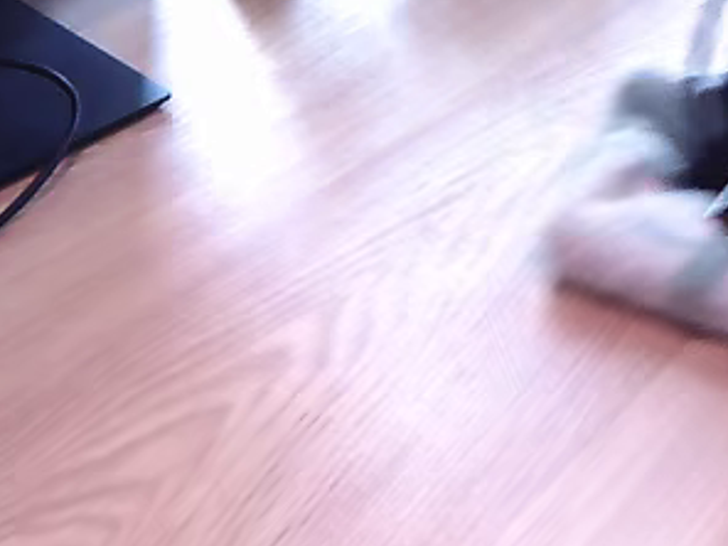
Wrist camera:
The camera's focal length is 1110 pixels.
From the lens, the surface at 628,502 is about 13.5 inches away.
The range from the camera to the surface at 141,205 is 18.3 inches.
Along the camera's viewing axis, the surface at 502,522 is 13.2 inches out.
